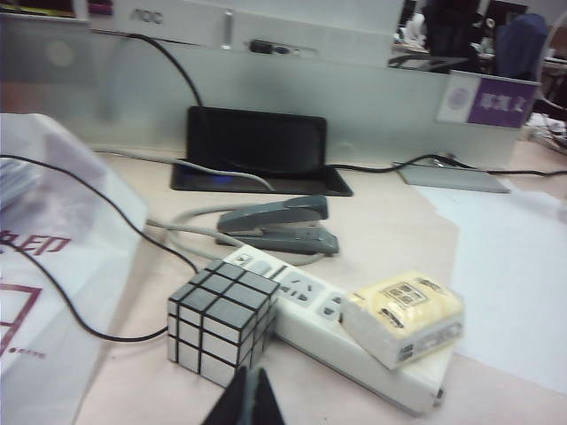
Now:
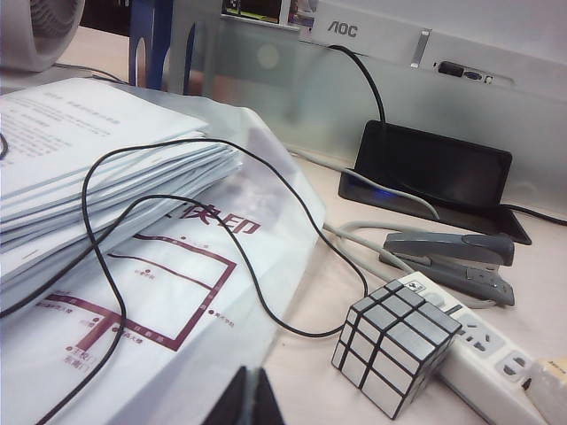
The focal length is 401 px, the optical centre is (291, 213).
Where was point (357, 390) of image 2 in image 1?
[197, 375]
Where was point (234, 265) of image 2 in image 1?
[38, 290]
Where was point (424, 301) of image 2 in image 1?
[245, 271]
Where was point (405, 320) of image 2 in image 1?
[225, 294]
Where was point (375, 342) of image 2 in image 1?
[198, 325]
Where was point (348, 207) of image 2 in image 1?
[182, 198]
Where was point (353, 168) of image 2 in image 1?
[184, 158]
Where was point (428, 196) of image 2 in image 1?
[260, 171]
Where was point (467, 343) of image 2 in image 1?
[291, 298]
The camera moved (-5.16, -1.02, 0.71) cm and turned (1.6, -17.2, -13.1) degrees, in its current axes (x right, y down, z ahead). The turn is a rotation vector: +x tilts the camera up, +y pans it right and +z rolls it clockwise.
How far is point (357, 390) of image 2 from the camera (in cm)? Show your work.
Match in image 1: (197, 375)
Lens distortion: small
With the camera's turn undone = (197, 375) rotated by (-1.6, 17.2, 13.1) degrees = (283, 370)
Disparity in x = 283 - 357 = -74 px
Pixels from centre = 283 - 291 = -8 px
Depth = (focal length * move right - pixels from centre * move ahead) / disparity = (401 * (-5.16) - (-8) * 0.71) / (-74) = (-2069.16 - (-5.68)) / (-74) = -2063.48 / (-74) = 27.9 cm
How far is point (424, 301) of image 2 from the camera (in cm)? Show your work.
Match in image 1: (245, 271)
Lens distortion: small
With the camera's turn undone = (245, 271) rotated by (-1.6, 17.2, 13.1) degrees = (352, 285)
Disparity in x = 352 - 424 = -72 px
Pixels from centre = 352 - 291 = 61 px
Depth = (focal length * move right - pixels from centre * move ahead) / disparity = (401 * (-5.16) - 61 * 0.71) / (-72) = (-2069.16 - 43.31) / (-72) = -2112.47 / (-72) = 29.3 cm
